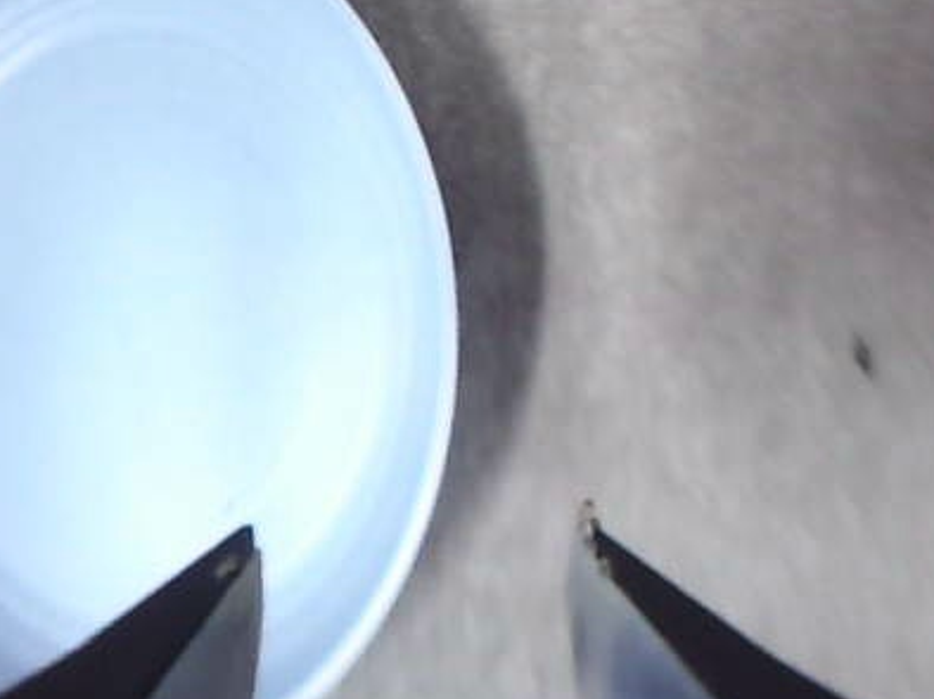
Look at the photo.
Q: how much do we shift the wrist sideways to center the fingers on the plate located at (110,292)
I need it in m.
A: 0.079 m to the left
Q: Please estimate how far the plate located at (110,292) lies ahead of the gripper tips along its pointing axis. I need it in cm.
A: approx. 15.6 cm
